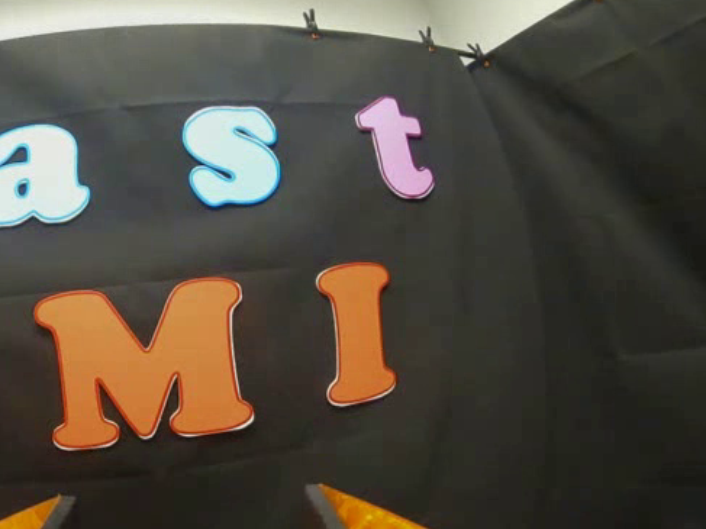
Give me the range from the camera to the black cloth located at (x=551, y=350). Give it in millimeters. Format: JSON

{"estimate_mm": 1237}

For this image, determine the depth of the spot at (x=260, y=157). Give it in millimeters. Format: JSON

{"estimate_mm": 973}

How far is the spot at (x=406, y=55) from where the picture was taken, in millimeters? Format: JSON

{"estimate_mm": 1355}

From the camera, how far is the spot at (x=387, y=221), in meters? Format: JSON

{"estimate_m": 1.092}

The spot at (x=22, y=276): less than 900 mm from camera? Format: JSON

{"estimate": true}

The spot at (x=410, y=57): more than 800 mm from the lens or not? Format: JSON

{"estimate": true}

